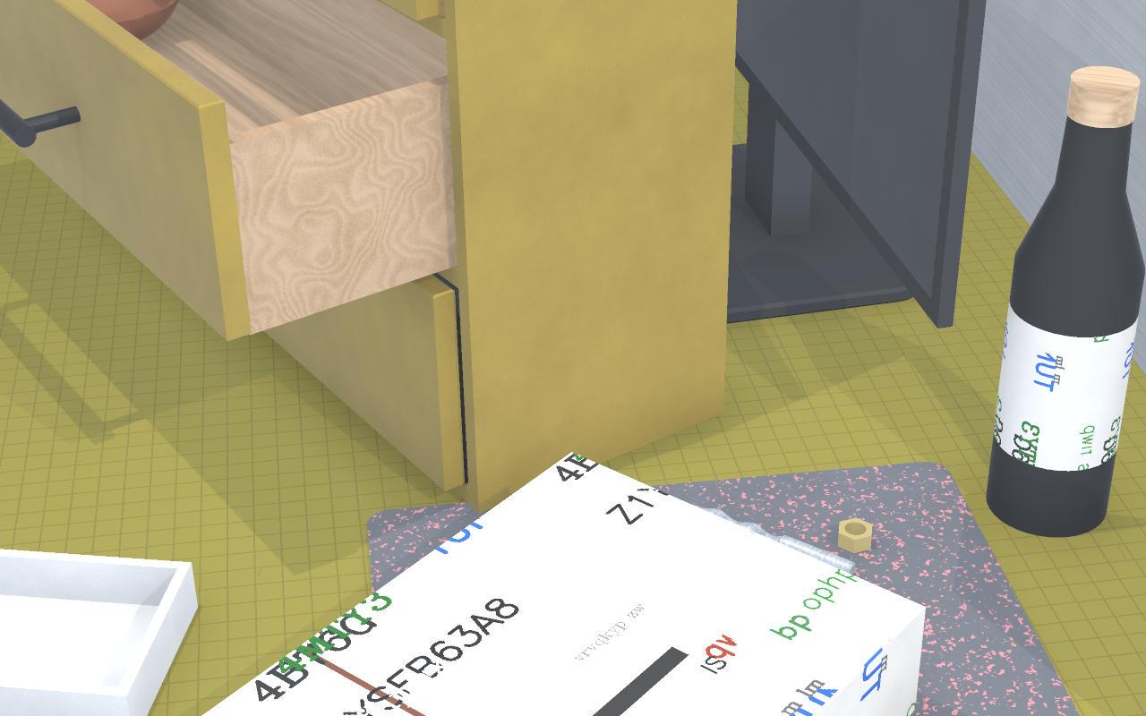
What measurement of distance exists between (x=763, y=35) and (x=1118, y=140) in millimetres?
320

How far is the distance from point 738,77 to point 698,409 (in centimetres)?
47.9

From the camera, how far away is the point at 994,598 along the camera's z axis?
911 mm

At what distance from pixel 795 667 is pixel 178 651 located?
0.29 m

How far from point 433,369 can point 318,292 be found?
86 mm

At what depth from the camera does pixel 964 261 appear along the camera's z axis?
47.17 inches

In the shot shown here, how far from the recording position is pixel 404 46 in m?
0.98

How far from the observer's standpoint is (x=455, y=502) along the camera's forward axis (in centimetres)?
98.6

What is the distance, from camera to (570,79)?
88.9 cm

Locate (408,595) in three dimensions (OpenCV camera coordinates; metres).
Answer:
(-0.070, 0.101, 0.822)

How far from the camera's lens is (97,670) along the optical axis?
87.3 centimetres

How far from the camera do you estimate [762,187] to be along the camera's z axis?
3.978 feet

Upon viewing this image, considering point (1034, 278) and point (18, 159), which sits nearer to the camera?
point (1034, 278)

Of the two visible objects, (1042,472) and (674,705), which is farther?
(1042,472)

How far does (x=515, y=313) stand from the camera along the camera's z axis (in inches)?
36.66

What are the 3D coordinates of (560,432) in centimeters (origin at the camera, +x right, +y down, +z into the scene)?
(-0.7, 3.8, 98.4)

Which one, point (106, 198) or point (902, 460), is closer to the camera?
point (106, 198)
